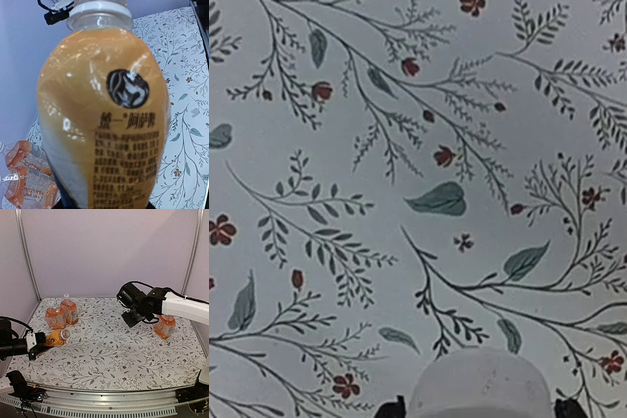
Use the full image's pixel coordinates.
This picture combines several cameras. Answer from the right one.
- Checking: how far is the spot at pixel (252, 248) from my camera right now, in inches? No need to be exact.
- 10 inches from the camera.
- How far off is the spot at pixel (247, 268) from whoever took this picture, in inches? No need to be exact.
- Around 10 inches.
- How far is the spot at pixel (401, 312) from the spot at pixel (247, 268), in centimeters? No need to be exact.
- Estimated: 8 centimeters.
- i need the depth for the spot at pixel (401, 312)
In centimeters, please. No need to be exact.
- Approximately 27 centimeters.
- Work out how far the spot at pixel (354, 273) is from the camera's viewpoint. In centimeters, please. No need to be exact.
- The camera is 27 centimeters from the spot at pixel (354, 273).
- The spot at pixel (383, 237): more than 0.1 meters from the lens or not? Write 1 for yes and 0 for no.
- 1
